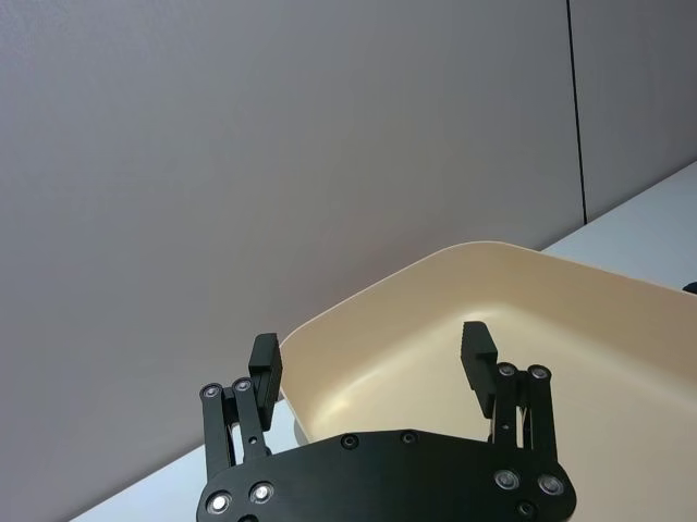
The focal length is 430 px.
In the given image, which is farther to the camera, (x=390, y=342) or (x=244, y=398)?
(x=390, y=342)

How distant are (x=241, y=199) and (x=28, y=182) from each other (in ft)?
0.465

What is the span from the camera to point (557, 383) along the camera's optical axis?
33.8 cm

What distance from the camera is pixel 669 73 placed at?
55.6cm

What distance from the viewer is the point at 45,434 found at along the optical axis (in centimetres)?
32.5

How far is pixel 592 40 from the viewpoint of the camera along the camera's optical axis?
0.480 metres

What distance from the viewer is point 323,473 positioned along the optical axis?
0.114 metres

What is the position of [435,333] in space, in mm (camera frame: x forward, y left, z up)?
(427, -84, -78)

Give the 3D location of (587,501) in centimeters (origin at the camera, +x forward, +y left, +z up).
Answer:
(25.3, -14.1, -14.8)

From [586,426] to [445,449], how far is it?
0.238 m

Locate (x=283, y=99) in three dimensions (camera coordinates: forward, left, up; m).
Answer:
(0.345, 0.054, 0.125)

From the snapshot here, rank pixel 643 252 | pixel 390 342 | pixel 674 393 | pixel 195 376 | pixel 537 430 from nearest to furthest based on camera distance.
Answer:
pixel 537 430, pixel 674 393, pixel 195 376, pixel 390 342, pixel 643 252

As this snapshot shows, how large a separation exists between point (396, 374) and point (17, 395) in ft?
0.981

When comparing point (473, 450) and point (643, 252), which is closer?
point (473, 450)

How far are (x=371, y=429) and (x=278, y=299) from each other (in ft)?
0.447

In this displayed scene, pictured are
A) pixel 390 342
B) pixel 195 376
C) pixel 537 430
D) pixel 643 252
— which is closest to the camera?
pixel 537 430

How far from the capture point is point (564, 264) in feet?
1.145

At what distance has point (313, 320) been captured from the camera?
1.229 feet

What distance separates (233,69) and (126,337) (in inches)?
8.81

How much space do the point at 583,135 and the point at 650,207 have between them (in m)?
0.142

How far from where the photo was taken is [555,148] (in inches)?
19.65

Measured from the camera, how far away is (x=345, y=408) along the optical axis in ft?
1.231

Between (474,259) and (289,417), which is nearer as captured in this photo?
(289,417)
